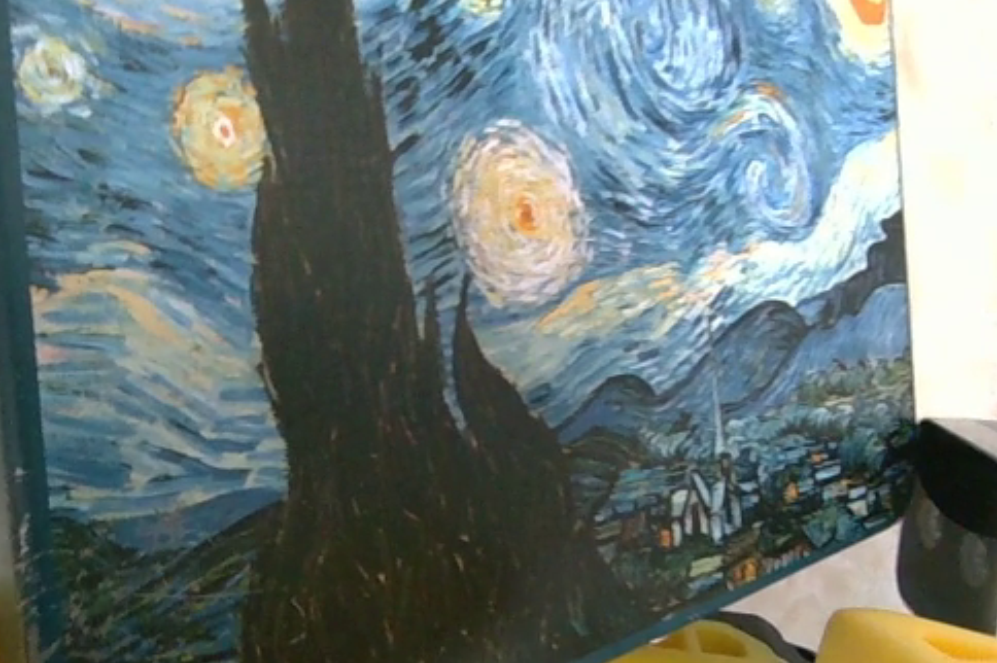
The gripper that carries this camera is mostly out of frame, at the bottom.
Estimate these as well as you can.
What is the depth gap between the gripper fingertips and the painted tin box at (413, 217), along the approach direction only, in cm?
2.3 centimetres
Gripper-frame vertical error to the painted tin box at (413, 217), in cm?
4.4 centimetres up
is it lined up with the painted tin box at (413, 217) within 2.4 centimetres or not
No
